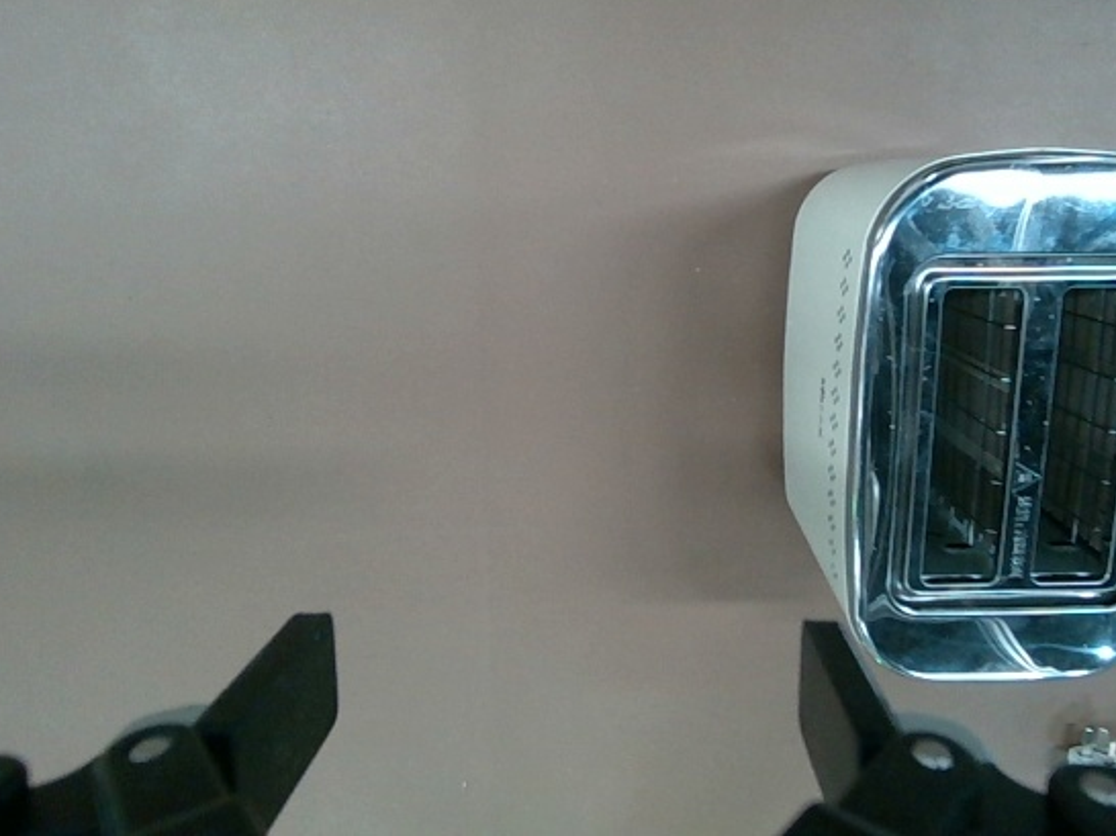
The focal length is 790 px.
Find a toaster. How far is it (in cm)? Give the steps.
Position in the image: (996, 315)
Edge pixels: (976, 678), (1007, 151)
Span in pixels = √((1007 - 976)² + (678 - 151)²) = 528 px
Real span ≈ 24.4 cm
Depth = focal length × real span / span in pixels = 790 × 24.4 / 528 = 36.5 cm
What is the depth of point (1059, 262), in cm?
33.2
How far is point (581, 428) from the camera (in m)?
0.53
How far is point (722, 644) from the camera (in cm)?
56.7
